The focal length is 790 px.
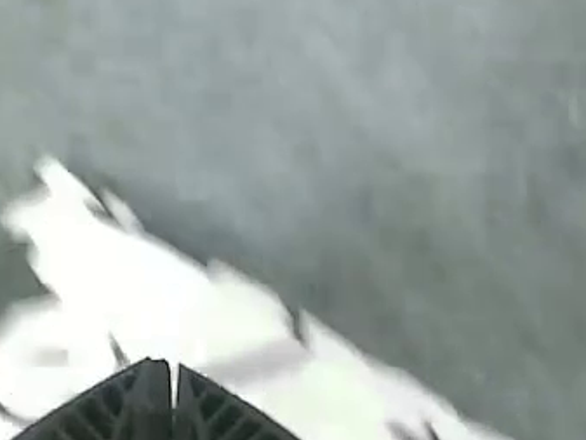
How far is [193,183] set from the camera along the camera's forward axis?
0.560ft

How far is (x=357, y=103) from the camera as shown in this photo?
17.5 cm

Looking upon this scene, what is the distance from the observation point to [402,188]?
176 millimetres

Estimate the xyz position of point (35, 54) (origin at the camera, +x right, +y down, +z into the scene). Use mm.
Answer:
(-55, -36, 166)

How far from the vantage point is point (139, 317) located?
164 mm

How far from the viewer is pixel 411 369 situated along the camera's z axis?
0.578 ft

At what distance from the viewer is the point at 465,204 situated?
178mm

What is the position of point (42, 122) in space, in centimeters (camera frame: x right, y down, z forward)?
(-5.4, -2.1, 16.7)

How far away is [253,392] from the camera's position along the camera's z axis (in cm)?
16.7

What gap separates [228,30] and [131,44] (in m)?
0.02

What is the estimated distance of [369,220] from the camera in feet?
0.57

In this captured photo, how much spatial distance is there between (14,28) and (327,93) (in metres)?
0.07

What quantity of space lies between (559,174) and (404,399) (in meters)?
0.06

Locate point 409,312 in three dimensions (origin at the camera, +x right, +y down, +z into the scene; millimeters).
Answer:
(25, 20, 176)

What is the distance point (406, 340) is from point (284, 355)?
28mm

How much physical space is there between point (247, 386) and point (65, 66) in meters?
0.08

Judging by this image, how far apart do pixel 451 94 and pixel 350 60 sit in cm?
2.3

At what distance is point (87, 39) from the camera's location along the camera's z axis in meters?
0.17
